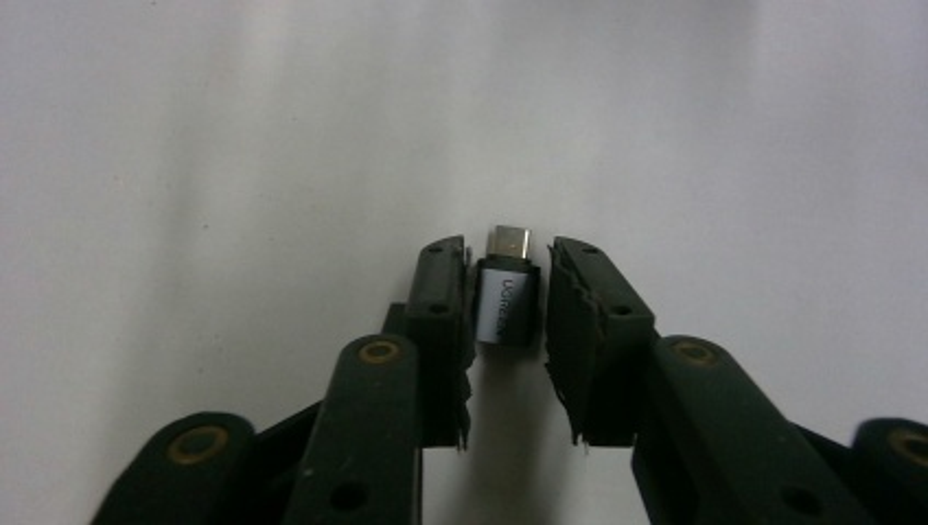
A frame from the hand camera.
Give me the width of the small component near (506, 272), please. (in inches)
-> 0.5 inches
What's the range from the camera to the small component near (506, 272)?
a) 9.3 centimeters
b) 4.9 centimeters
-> a)
